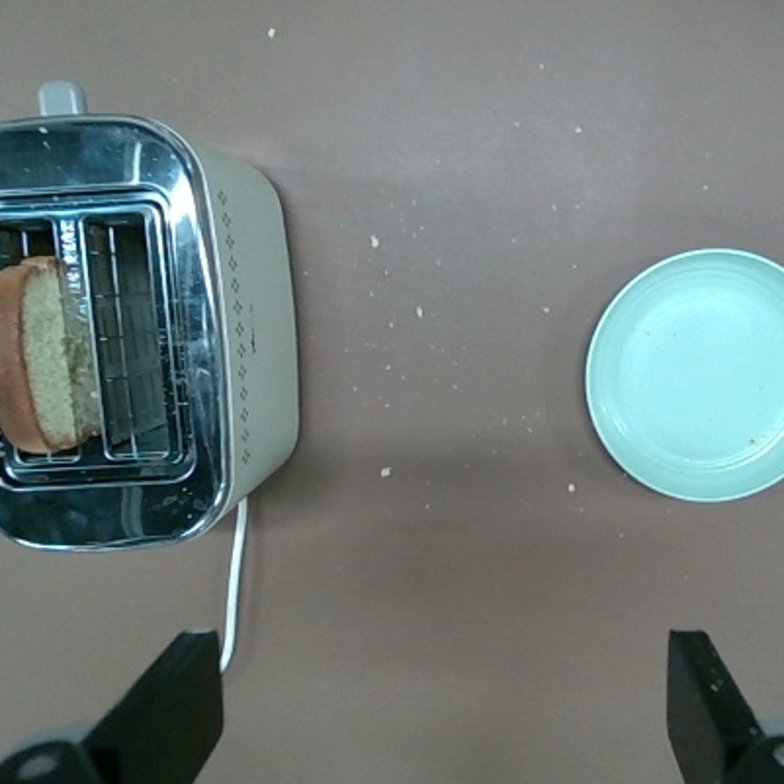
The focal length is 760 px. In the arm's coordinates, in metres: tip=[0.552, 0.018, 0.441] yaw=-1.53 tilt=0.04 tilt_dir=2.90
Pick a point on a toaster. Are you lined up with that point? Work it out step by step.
Toaster: at (110, 333)
Going straight down, the gripper lands at: (489, 364)
Error right in the picture: about -0.219 m
Error up in the picture: about 0.045 m
Picture right, in the arm's axes = (cos(yaw), sin(yaw)) = (cos(-1.53), sin(-1.53)) = (0.041, -0.999)
Picture up, in the arm's axes = (-sin(yaw), cos(yaw)) = (0.999, 0.041)
Move = error right * picture right + error up * picture up = -0.219 * (0.041, -0.999) + 0.045 * (0.999, 0.041) = (0.036, 0.221) m
New position = tip + move = (0.552, 0.018) + (0.036, 0.221) = (0.588, 0.239) m
Distance to move = sqrt(0.036^2 + 0.221^2) = 0.224 m
Lined up (within 0.02 m)? 0.224 >= 0.02, so no
